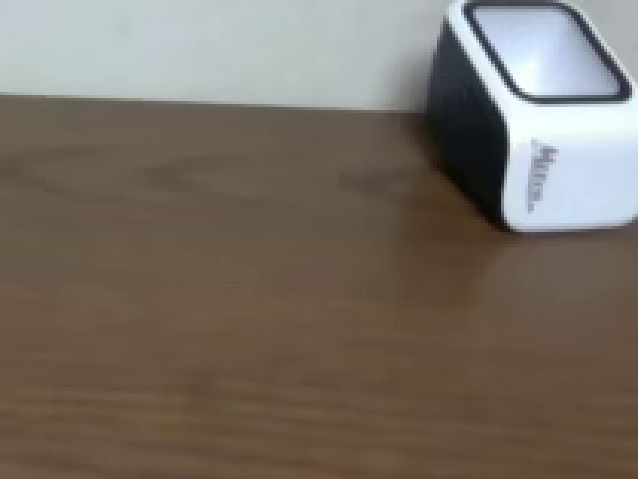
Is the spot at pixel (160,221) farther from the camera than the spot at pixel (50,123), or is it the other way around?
The spot at pixel (50,123)
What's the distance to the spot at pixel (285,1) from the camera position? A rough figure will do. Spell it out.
Sixty centimetres
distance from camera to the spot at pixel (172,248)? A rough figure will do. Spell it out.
Forty-six centimetres
